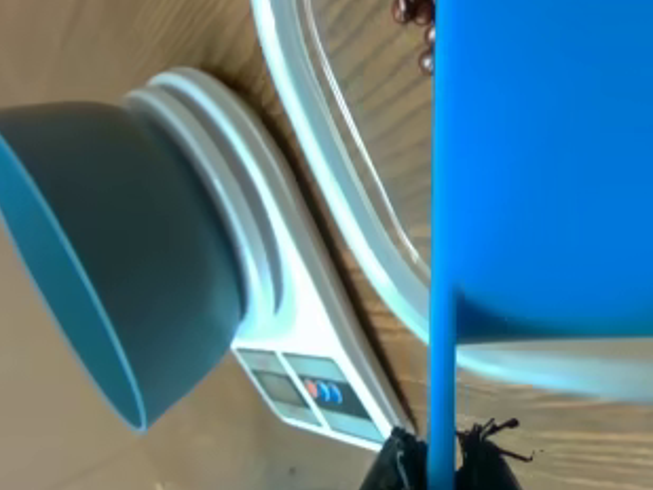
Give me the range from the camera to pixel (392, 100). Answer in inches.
Somewhere near 9.9 in.
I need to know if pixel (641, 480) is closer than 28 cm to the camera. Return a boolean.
true
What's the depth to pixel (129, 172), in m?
Depth: 0.305 m.
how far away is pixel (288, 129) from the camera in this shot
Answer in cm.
Somewhere near 32.3 cm.
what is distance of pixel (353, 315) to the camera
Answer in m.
The camera is 0.339 m from pixel (353, 315).
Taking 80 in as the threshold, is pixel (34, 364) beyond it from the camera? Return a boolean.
false
